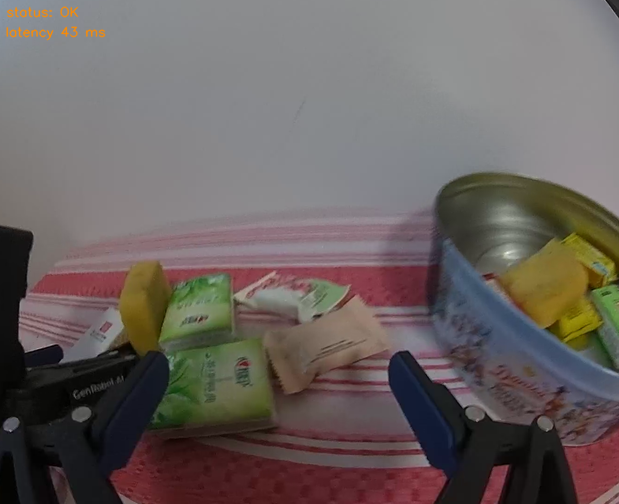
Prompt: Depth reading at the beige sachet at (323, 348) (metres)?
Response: 0.161m

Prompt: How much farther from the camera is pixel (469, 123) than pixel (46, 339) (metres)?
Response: 0.068m

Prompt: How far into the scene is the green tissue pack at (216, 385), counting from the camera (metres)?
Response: 0.135m

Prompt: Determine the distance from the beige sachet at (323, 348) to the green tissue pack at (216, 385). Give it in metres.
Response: 0.066m

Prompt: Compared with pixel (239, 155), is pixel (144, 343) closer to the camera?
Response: yes

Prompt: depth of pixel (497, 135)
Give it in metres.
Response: 0.262m

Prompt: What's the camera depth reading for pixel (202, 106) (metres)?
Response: 0.292m

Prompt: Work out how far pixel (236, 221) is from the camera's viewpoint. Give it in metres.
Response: 0.360m

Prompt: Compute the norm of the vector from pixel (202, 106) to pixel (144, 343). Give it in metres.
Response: 0.270m

